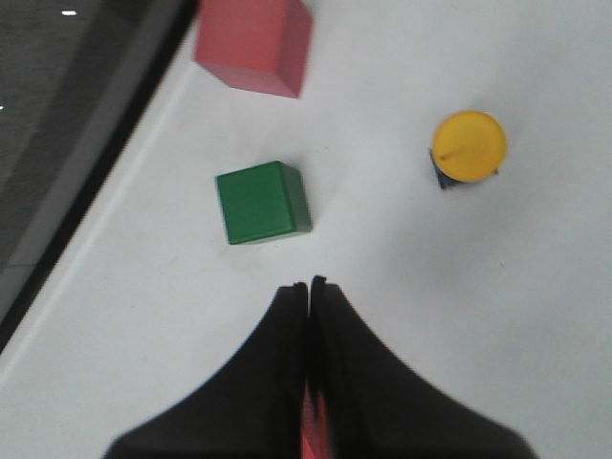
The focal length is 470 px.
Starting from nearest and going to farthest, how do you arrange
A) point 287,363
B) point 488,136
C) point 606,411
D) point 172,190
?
1. point 287,363
2. point 488,136
3. point 606,411
4. point 172,190

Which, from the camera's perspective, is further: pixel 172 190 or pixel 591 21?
pixel 172 190

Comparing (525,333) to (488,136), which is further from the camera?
(525,333)

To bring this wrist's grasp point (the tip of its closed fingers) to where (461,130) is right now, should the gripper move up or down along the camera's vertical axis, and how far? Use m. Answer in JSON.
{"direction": "up", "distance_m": 0.074}

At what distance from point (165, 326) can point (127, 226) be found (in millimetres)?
86

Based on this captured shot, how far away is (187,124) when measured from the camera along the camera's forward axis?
1.204 feet

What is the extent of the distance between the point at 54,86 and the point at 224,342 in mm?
209

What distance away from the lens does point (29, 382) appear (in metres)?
0.403

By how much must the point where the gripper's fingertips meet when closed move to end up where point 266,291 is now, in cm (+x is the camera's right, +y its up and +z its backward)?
(-2.9, -2.7, -23.5)

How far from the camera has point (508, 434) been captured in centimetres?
5.4

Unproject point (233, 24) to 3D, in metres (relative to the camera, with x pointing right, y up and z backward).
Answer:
(-0.045, 0.115, -0.293)

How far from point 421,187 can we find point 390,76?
8.1cm

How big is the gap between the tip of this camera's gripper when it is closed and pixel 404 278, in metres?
0.219

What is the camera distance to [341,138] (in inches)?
13.28

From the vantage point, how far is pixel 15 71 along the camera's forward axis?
294 mm

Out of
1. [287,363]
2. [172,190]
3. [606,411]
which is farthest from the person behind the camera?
[172,190]

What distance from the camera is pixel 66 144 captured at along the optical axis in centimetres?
32.2

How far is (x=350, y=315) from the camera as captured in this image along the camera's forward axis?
95mm

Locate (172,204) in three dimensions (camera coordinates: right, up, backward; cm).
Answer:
(-10.5, 0.5, -37.1)

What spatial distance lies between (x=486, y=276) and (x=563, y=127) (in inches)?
4.17

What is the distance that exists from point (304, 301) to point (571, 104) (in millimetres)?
271

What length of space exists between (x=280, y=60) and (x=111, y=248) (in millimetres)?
210

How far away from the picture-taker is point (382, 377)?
71mm

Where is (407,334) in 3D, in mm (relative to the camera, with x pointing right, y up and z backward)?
(69, -85, -323)

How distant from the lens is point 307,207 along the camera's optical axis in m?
0.336

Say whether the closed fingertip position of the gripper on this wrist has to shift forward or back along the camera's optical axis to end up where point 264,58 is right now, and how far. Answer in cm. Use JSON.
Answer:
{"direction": "forward", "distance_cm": 17.3}
